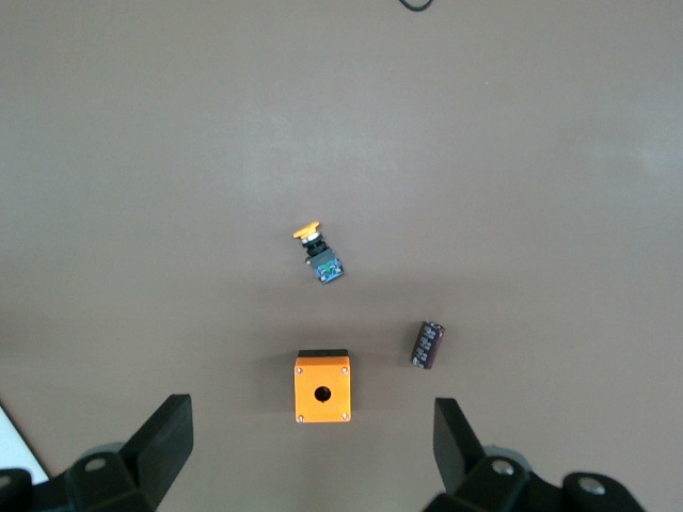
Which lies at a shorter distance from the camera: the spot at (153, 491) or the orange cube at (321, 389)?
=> the spot at (153, 491)
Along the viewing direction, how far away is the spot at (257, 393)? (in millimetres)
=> 598 millimetres
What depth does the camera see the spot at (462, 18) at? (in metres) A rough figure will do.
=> 0.54 metres
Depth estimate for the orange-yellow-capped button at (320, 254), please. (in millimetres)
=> 549 millimetres
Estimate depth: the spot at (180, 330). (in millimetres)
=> 584 millimetres
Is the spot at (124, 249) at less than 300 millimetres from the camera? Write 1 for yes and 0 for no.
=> 0
